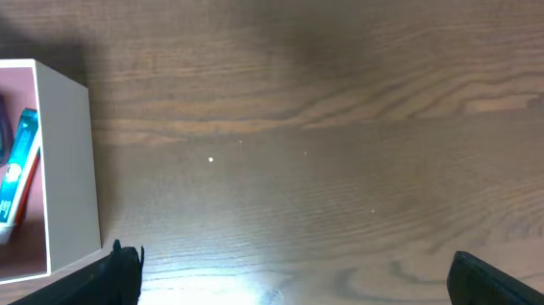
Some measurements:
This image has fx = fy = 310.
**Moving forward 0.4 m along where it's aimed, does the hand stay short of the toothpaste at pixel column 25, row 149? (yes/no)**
No

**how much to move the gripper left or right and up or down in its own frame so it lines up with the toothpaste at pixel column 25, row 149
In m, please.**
Left by 0.28 m / down by 0.05 m

